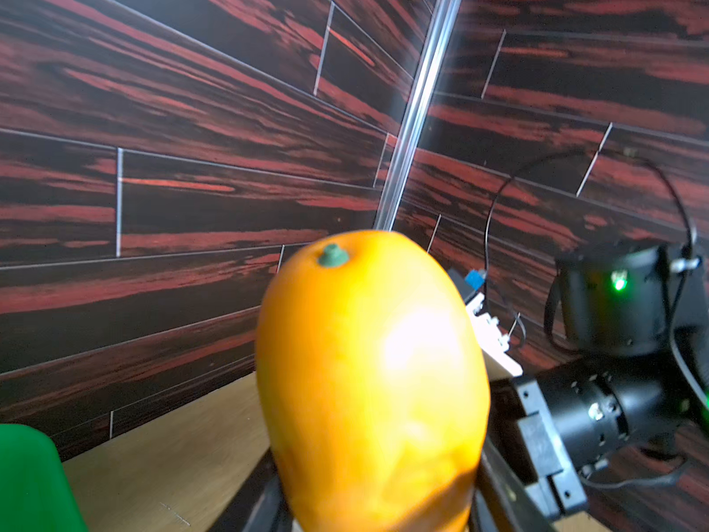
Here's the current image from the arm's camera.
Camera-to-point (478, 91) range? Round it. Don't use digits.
Twenty-three inches
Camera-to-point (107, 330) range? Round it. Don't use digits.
Fourteen inches
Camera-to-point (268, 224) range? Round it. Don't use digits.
Nineteen inches
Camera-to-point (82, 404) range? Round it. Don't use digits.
Fifteen inches
